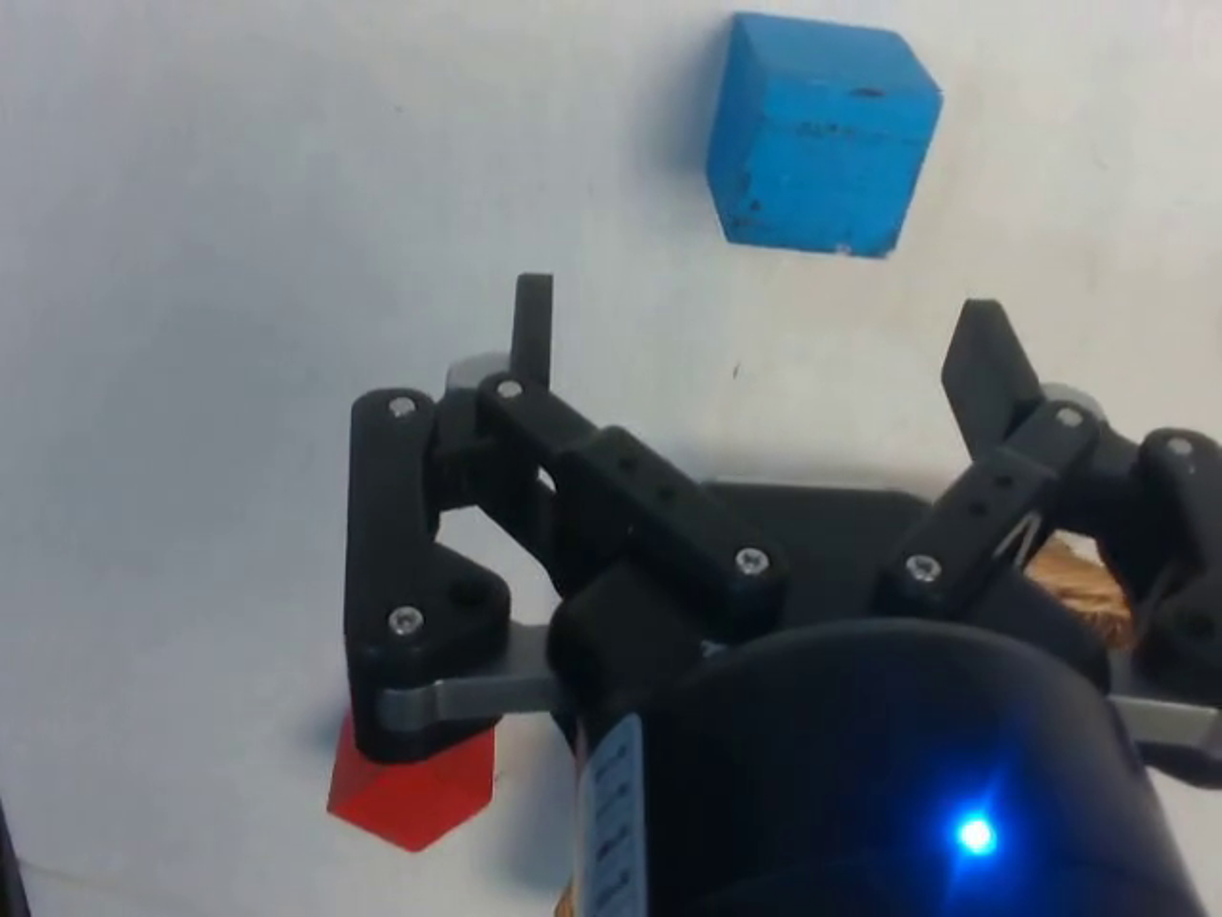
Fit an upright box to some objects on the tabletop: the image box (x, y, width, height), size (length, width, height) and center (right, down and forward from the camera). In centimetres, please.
1. blue cube: [706, 13, 235, 243], [5.2, 5.1, 5.0], [5.8, -9.6, 34.3] cm

